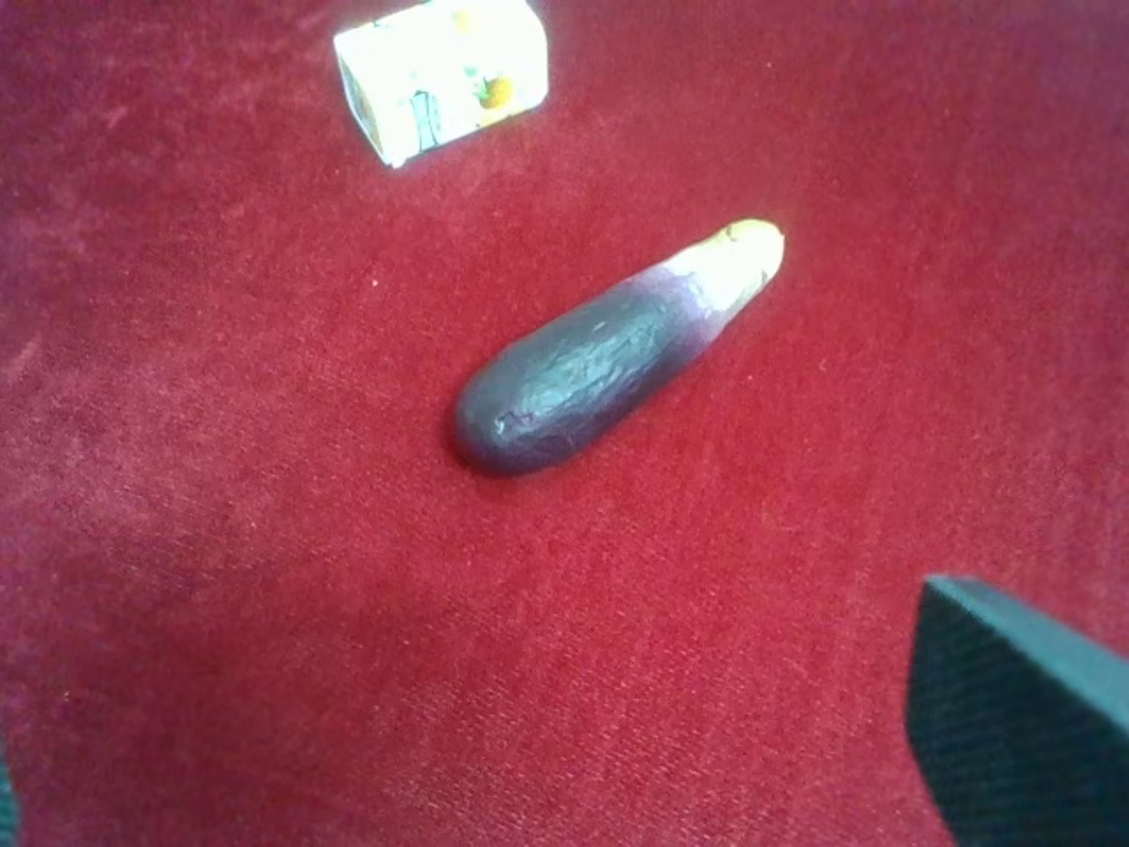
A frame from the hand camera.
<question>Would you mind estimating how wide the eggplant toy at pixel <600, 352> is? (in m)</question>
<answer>0.039</answer>
